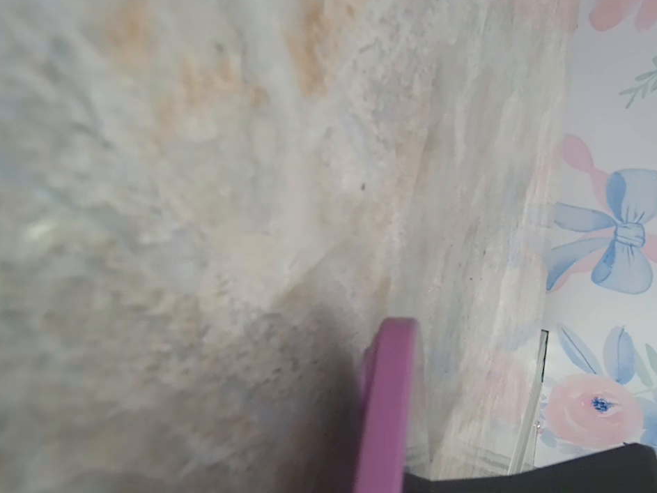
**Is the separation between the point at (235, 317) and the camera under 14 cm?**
Yes.

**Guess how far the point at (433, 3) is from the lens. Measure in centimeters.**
12.0 cm.

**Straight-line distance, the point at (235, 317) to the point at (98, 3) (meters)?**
0.040 m.

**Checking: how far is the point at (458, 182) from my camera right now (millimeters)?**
161 mm.

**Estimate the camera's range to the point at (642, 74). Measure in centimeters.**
42.6 cm.

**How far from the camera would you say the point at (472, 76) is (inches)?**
6.2 in.

